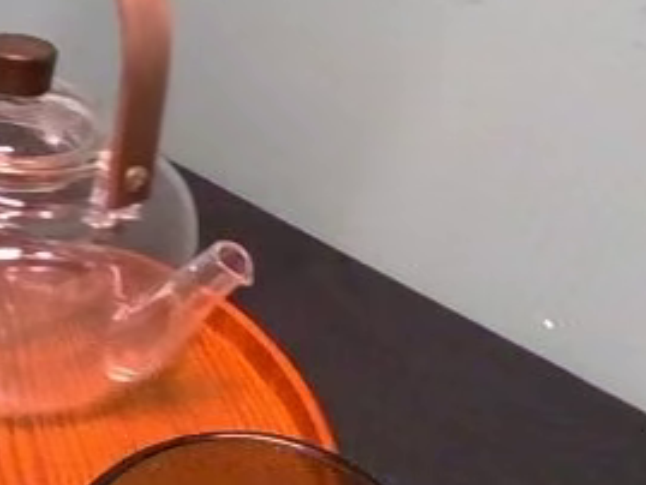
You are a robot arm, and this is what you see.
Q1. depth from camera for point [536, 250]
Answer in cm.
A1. 47.0cm or so.

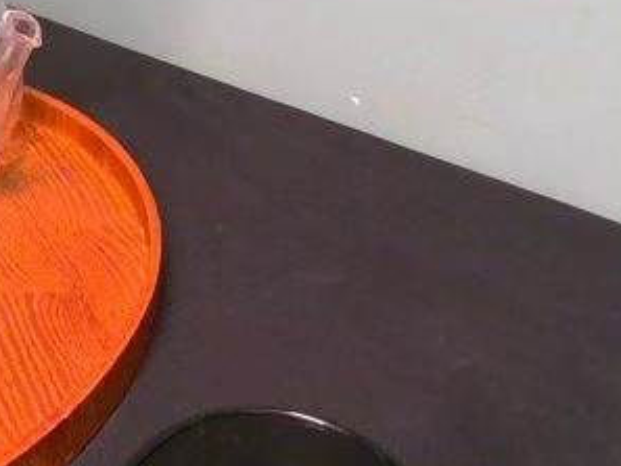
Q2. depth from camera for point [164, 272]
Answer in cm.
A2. 32.1cm or so.

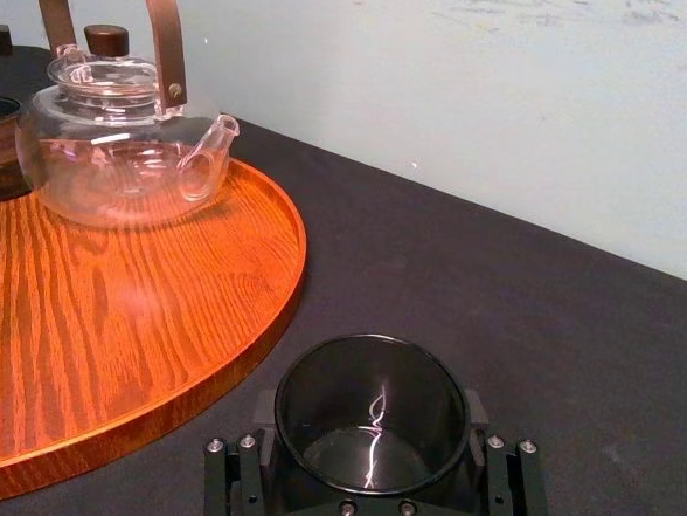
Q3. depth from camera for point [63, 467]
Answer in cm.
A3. 18.0cm or so.

